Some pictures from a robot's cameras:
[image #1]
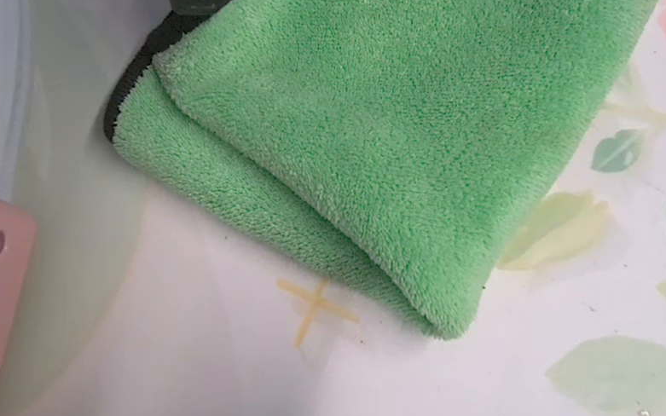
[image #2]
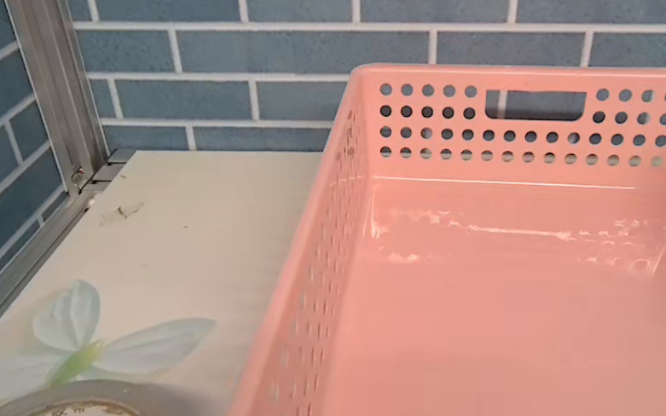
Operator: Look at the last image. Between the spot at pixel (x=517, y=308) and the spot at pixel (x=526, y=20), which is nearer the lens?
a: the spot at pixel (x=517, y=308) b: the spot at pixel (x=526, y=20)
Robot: a
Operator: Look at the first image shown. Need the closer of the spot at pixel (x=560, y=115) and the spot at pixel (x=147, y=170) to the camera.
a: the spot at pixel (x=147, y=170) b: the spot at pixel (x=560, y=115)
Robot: b
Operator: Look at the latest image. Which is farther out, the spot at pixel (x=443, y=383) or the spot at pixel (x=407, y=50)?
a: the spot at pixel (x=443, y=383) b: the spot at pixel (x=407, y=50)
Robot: b
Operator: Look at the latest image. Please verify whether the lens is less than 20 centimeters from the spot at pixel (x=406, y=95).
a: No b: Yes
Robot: a
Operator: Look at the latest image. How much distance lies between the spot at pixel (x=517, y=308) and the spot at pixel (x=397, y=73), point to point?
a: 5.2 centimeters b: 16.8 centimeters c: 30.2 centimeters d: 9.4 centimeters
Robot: b
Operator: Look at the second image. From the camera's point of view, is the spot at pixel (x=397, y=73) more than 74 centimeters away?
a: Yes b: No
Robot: b
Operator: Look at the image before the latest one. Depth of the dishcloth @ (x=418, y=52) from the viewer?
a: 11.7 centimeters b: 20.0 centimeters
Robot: b
